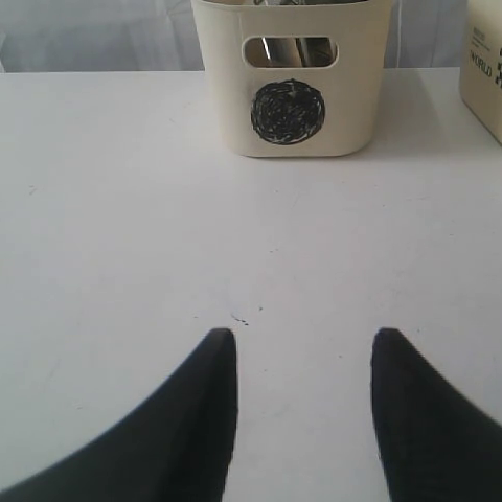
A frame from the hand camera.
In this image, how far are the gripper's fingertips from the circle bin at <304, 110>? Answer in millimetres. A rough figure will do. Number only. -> 365
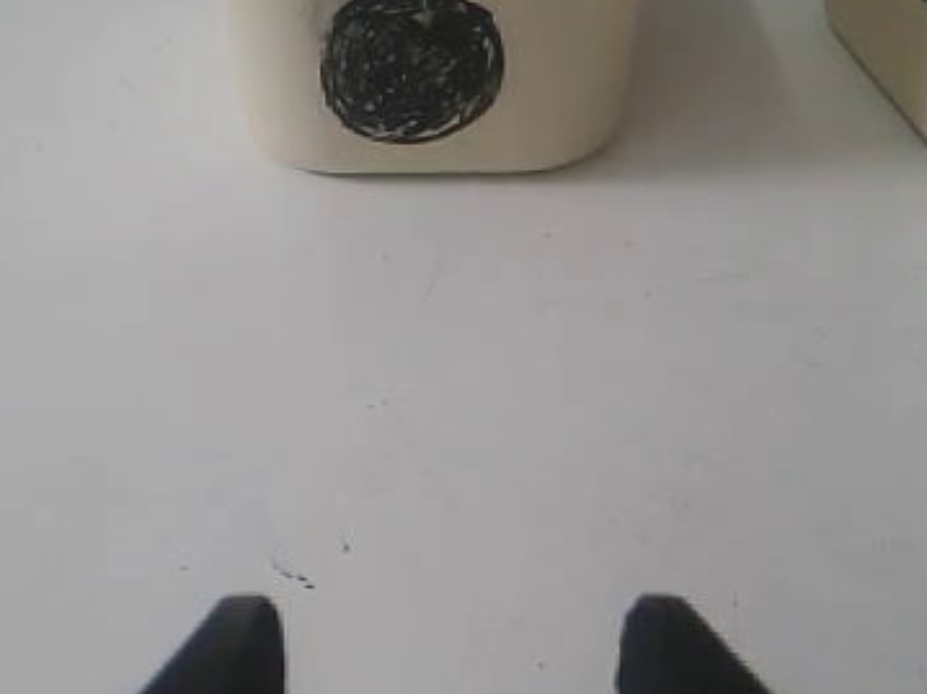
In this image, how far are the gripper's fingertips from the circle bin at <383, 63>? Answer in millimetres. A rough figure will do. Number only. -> 368
